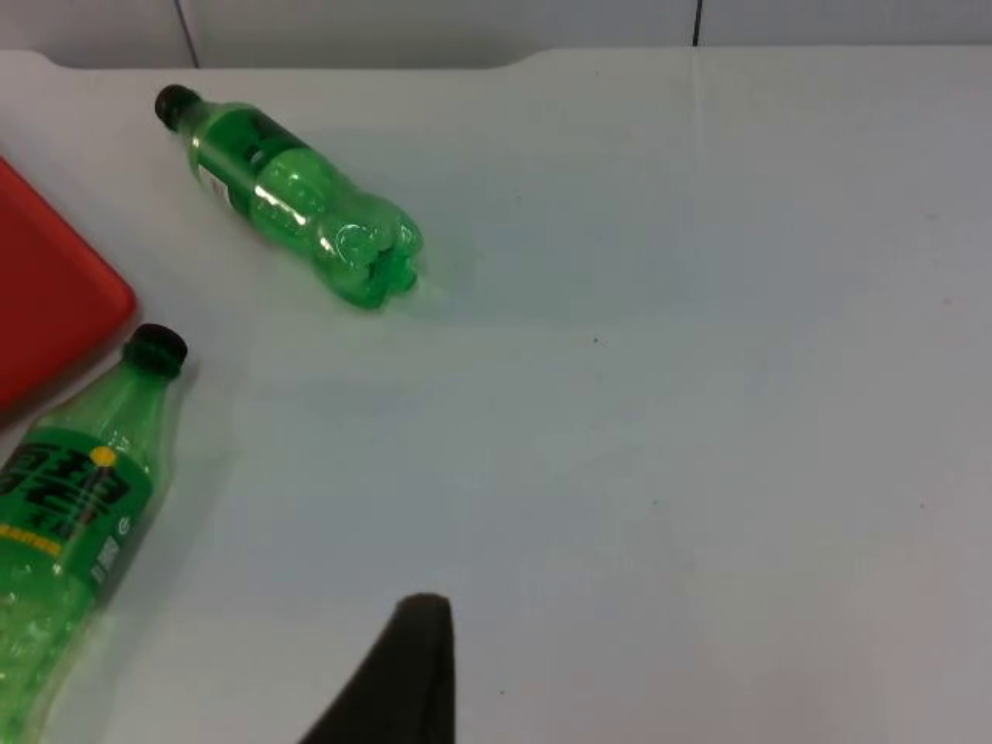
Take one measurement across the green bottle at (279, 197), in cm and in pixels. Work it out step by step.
Physical size ≈ 5.6 cm
Edges: (258, 228), (312, 151)
Apparent size = sqrt((312 - 258)^2 + (228 - 151)^2) = 94 px
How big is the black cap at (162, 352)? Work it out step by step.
Physical size ≈ 2.9 cm
Edges: (131, 336), (182, 362)
Apparent size = sqrt((182 - 131)^2 + (362 - 336)^2) = 57 px
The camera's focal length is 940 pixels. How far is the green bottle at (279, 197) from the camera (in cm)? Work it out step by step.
Depth = focal length * physical size / apparent size = 940 * 5.6 / 94 = 56.0 cm
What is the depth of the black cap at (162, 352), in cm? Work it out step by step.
Depth = focal length * physical size / apparent size = 940 * 2.9 / 57 = 47.8 cm
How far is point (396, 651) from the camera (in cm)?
9.8
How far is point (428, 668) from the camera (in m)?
0.093
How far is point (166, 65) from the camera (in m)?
0.771
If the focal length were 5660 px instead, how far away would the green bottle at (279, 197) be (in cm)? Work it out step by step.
Depth = focal length * physical size / apparent size = 5660 * 5.6 / 94 = 337.2 cm
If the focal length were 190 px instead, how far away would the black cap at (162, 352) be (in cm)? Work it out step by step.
Depth = focal length * physical size / apparent size = 190 * 2.9 / 57 = 9.7 cm
